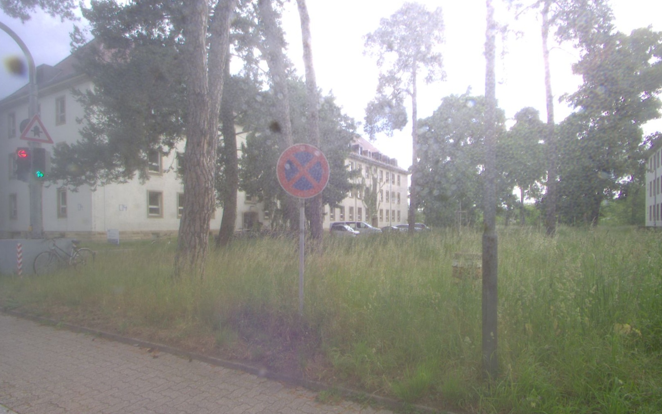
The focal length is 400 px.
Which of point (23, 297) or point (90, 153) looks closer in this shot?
point (23, 297)

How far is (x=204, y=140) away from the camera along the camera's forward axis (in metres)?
7.13

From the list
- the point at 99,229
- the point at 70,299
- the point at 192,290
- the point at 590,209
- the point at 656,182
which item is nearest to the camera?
the point at 192,290

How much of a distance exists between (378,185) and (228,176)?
59272 millimetres

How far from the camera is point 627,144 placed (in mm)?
41486

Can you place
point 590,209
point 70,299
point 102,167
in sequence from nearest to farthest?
point 70,299 < point 102,167 < point 590,209

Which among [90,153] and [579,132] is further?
[579,132]

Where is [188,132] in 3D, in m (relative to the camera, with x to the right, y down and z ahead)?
(-2.51, -1.27, 7.13)

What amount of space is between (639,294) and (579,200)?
146 feet

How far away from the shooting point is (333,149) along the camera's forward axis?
28987 mm

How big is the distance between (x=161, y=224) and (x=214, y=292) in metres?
31.5

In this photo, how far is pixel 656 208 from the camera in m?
57.9

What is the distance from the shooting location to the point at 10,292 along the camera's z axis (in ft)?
24.7

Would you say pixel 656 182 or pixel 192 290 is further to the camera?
pixel 656 182

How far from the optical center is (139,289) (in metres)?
6.05

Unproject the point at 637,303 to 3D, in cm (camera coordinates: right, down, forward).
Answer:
(273, 83, 363)

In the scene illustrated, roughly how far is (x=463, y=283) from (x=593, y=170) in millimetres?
45537

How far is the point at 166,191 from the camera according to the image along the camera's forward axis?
34559mm

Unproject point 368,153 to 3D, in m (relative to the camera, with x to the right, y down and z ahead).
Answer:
(6.56, -8.98, 72.17)

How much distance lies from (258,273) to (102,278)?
3207mm

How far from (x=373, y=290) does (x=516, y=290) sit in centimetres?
151

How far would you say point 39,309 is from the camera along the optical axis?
6159 millimetres

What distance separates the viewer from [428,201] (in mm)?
45595
